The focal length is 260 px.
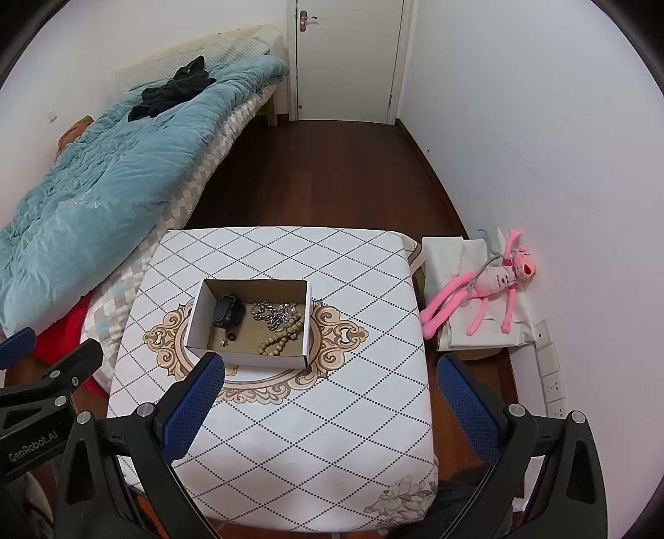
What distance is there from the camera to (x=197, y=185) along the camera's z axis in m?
0.68

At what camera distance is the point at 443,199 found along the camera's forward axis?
1302 mm

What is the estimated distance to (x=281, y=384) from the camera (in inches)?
14.43

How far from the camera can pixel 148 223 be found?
0.48 m

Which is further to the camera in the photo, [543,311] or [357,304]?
[543,311]

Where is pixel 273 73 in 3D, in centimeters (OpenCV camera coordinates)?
(-35.7, -131.4, 118.0)

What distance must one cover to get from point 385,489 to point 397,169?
1.66m

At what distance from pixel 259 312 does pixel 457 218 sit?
113.2 centimetres

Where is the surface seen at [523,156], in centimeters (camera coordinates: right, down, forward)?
(65.9, -42.9, 60.6)

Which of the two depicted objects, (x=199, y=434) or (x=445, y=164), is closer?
(x=199, y=434)

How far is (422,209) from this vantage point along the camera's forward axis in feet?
4.28

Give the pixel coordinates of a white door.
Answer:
(349, 58)

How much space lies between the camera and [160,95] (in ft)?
2.91

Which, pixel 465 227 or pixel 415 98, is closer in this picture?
pixel 465 227

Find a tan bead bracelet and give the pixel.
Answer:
(280, 338)

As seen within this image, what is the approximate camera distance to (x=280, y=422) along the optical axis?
0.33 m

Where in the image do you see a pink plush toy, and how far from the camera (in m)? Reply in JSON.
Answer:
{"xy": [490, 282], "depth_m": 0.716}

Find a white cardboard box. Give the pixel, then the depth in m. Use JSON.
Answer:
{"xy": [245, 358], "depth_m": 0.332}

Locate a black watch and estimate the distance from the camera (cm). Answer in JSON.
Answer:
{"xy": [226, 312], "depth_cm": 37.3}

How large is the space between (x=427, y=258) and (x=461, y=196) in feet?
1.74

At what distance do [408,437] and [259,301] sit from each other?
334 mm

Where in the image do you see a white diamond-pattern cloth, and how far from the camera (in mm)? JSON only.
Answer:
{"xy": [332, 415], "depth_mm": 343}

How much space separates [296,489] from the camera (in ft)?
0.90
